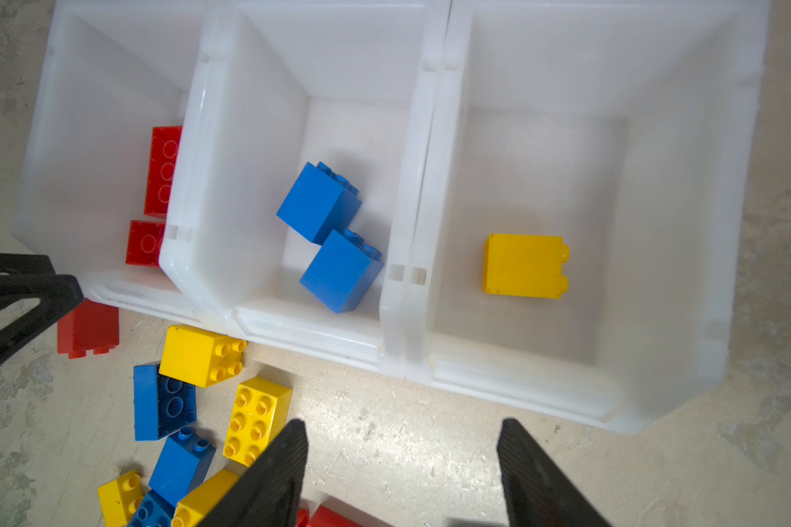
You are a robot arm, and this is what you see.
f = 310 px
Treating the image as a 2D array with row 0 at the bottom, is the blue block at [319, 207] in a higher-numbered row than the bigger yellow square brick at [261, 403]?
yes
If a printer prints this photo starting from its bottom edge, which of the blue block at [319, 207] or the bigger yellow square brick at [261, 403] gets printed first?
the bigger yellow square brick
